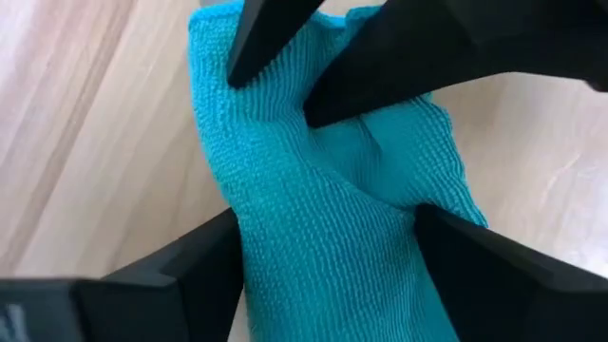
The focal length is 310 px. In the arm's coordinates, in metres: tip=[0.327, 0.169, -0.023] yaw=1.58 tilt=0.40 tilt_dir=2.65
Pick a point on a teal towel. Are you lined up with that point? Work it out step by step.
Teal towel: at (324, 186)
Spot straight below the gripper: (334, 224)
Error right in the picture ≈ -0.009 m
Error up in the picture ≈ 0.015 m
Picture right, in the arm's axes = (cos(yaw), sin(yaw)) = (cos(1.58), sin(1.58)) = (-0.009, 1.000)
Picture up, in the arm's axes = (-sin(yaw), cos(yaw)) = (-1.000, -0.009)
Move = error right × picture right + error up × picture up = -0.009 × (-0.009, 1.000) + 0.015 × (-1.000, -0.009) = (-0.015, -0.009) m
Target = tip + move = (0.327, 0.169) + (-0.015, -0.009) = (0.312, 0.160) m
Distance to move = √((-0.015)² + (-0.009)²) = 0.017 m
Lined up (within 0.02 m)? 0.017 < 0.02, so yes
